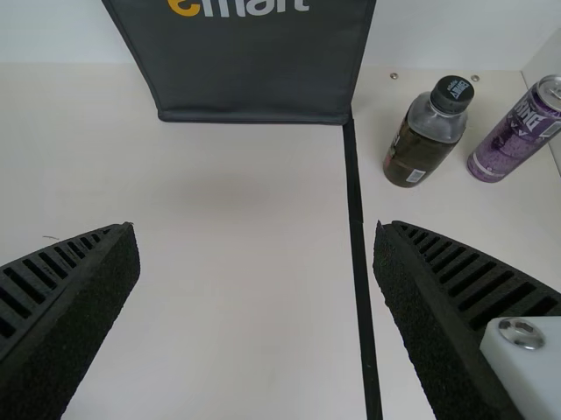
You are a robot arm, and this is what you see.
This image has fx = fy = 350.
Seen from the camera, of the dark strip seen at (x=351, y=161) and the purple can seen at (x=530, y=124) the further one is the dark strip.
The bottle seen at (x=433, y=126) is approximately 0.063 metres in width.
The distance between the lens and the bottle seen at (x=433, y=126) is 0.383 metres.
